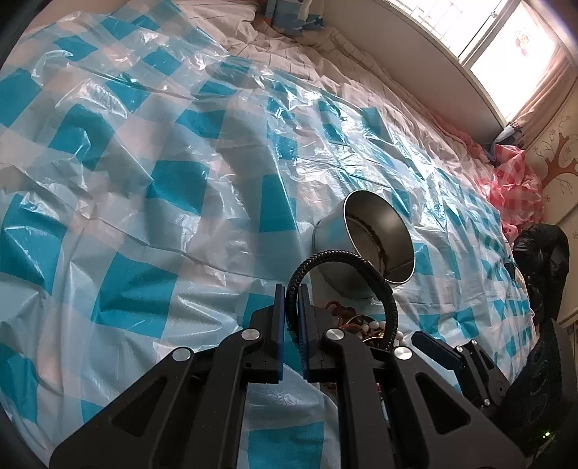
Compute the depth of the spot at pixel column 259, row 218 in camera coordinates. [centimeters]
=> 19
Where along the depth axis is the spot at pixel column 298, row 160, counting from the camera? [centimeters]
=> 26
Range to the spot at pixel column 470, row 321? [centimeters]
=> 25
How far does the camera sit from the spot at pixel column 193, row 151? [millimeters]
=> 193
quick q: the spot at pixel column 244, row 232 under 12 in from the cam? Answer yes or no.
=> Yes
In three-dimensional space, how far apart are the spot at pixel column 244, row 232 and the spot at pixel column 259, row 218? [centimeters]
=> 2
